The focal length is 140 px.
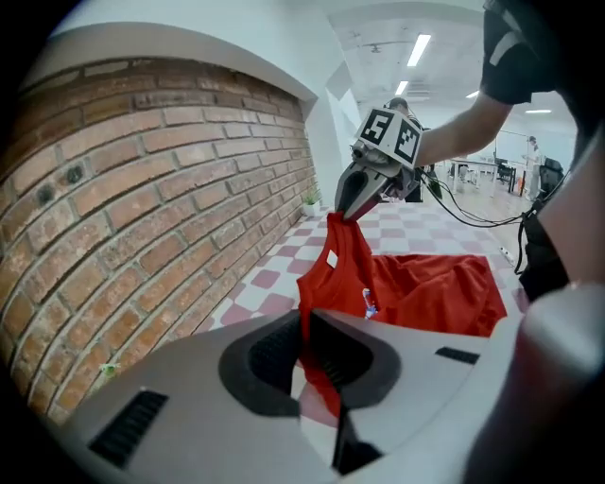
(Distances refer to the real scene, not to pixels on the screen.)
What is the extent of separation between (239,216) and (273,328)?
417 millimetres

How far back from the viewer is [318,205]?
72.8 cm

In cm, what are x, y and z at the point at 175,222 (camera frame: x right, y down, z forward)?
(-29.1, -4.3, 25.9)

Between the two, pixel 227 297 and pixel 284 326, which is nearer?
pixel 284 326

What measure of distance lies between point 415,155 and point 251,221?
0.469 meters

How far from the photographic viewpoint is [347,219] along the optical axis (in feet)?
0.768

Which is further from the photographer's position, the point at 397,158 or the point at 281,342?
the point at 397,158

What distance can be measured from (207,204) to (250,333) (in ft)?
1.223

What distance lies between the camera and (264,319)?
0.089 m

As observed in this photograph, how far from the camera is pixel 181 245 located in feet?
0.895

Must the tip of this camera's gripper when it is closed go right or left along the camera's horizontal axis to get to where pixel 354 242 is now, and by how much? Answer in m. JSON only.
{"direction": "right", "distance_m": 0.079}

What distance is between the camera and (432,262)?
0.276 m

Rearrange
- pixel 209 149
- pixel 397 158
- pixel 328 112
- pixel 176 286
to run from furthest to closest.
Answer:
pixel 328 112 > pixel 209 149 > pixel 176 286 > pixel 397 158

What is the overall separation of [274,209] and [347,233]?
0.410 meters

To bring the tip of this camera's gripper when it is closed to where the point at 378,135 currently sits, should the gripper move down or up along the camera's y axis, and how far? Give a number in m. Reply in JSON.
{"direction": "up", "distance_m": 0.206}

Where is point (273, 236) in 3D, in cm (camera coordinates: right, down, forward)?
(-12.1, -1.9, 57.6)

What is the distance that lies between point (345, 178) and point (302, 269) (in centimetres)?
27.1

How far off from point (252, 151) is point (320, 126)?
0.590 m

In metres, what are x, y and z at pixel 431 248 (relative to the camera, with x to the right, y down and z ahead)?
(0.377, 0.020, 0.336)

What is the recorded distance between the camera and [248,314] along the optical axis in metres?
0.315

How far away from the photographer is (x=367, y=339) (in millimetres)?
61

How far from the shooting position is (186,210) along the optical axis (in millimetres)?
281

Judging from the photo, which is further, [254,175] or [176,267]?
[254,175]

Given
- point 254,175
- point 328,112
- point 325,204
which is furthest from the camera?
point 325,204

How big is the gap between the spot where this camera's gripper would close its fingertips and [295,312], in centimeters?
1.5

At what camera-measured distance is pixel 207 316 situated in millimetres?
323

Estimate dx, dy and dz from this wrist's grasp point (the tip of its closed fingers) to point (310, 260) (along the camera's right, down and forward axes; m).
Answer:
(0.014, 0.006, 0.331)
